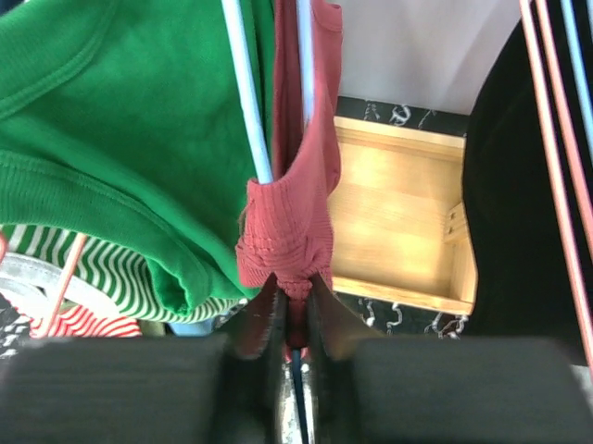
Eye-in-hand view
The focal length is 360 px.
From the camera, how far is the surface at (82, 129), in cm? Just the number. 14.9
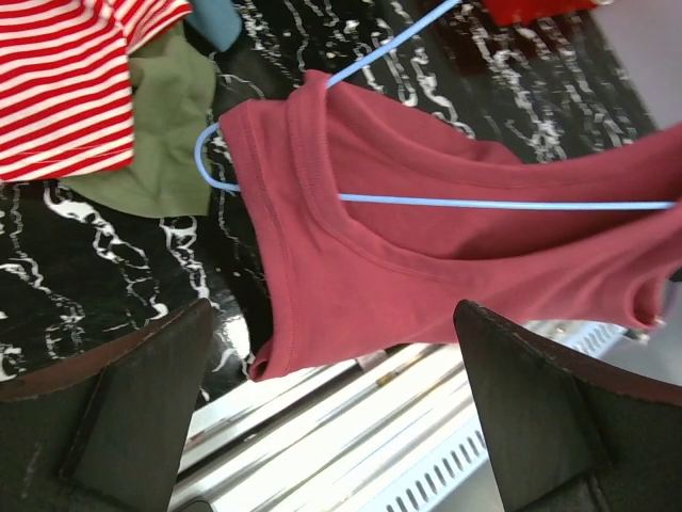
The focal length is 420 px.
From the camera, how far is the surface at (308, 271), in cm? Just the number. 26.7
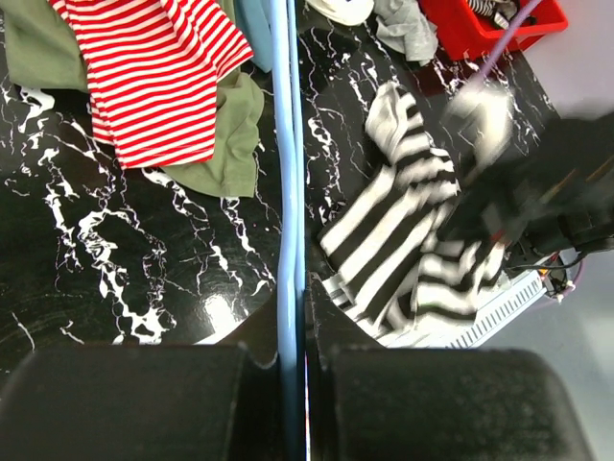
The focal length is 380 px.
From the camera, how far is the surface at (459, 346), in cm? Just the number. 49.1
